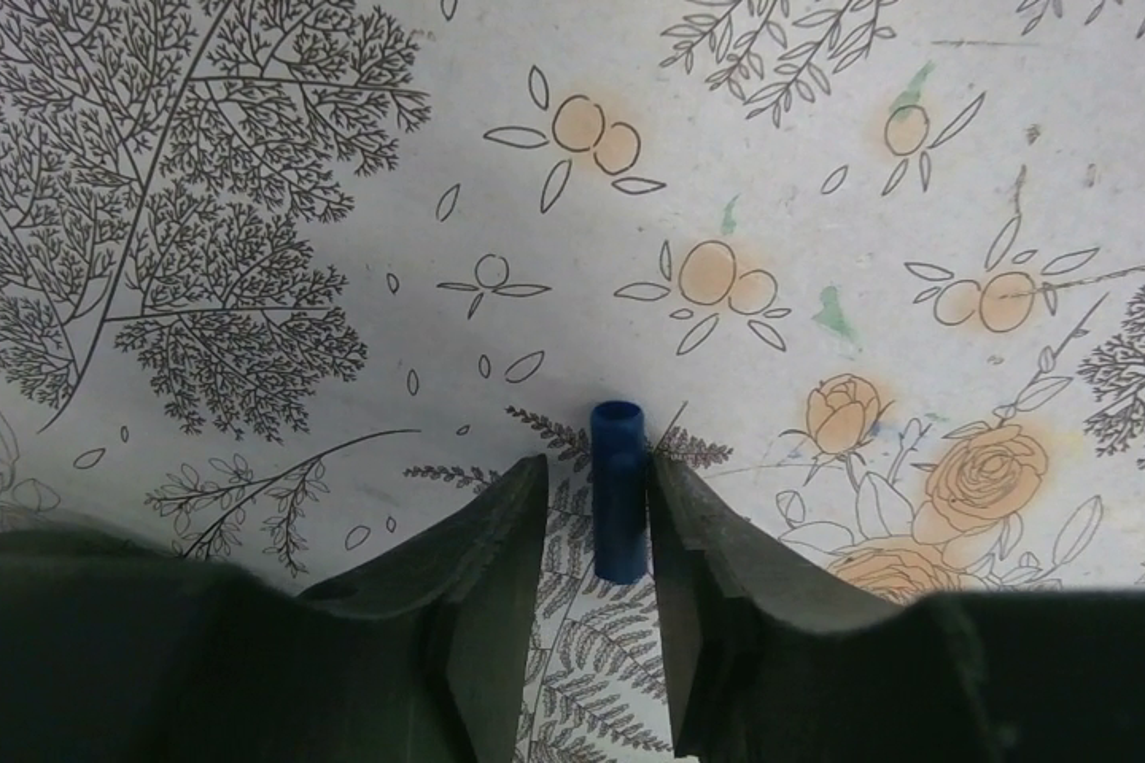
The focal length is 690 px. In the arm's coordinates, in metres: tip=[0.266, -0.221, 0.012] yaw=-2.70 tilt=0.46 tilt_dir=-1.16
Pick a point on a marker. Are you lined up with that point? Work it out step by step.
Marker: at (616, 417)
Where the gripper would land: (592, 474)
Error right in the picture: about 0.005 m
Error up in the picture: about 0.015 m
Picture right, in the arm's axes = (cos(yaw), sin(yaw)) = (cos(-2.70), sin(-2.70)) = (-0.904, -0.427)
Picture up, in the arm's axes = (-sin(yaw), cos(yaw)) = (0.427, -0.904)
Move = error right * picture right + error up * picture up = 0.005 * (-0.904, -0.427) + 0.015 * (0.427, -0.904) = (0.002, -0.016) m
New position = tip + move = (0.266, -0.221) + (0.002, -0.016) = (0.268, -0.237) m
Length of the move = sqrt(0.002^2 + (-0.016)^2) = 0.016 m
Lined up (within 0.02 m)? 0.016 < 0.02, so yes
